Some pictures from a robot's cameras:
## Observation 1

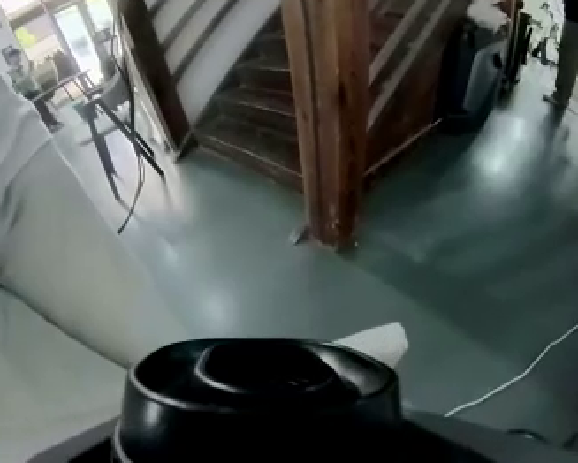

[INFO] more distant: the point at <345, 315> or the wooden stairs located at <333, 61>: point at <345, 315>
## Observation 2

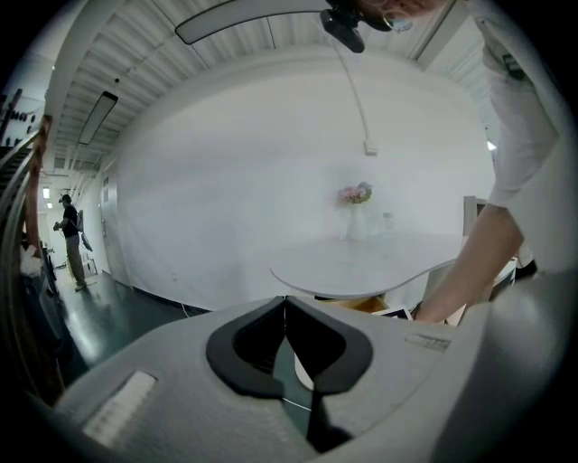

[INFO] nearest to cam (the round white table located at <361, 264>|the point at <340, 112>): round white table located at <361, 264>
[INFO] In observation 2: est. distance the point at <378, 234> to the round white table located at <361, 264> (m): 0.55
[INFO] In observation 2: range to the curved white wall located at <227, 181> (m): 0.93
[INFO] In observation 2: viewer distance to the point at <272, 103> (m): 0.83
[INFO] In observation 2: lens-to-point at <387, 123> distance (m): 0.73
